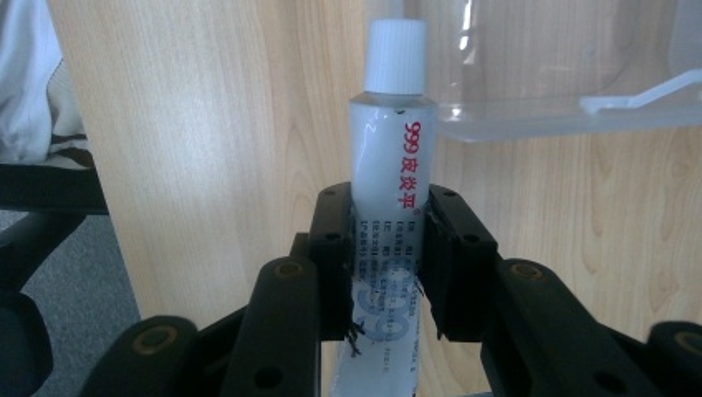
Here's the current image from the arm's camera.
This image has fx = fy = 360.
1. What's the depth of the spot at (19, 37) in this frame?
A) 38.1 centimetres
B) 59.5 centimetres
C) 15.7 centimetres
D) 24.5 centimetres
D
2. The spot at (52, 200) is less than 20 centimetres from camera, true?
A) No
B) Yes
A
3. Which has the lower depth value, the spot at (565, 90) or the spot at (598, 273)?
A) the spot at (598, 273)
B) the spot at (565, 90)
B
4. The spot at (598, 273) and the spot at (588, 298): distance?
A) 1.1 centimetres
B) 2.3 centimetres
B
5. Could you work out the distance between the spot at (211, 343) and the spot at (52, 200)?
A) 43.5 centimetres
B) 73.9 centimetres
A
